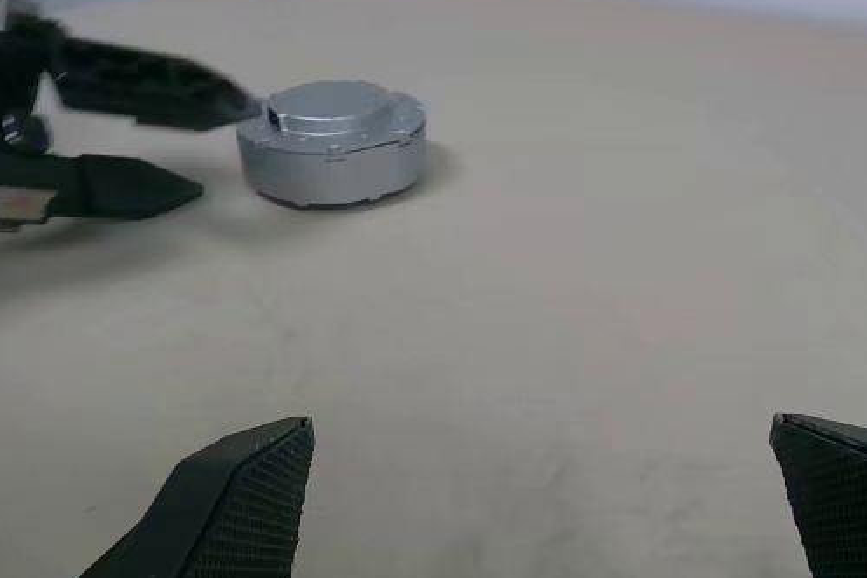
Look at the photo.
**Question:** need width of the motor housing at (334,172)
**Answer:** ~8.7 cm

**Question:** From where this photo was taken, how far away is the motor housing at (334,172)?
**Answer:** ~31.3 cm

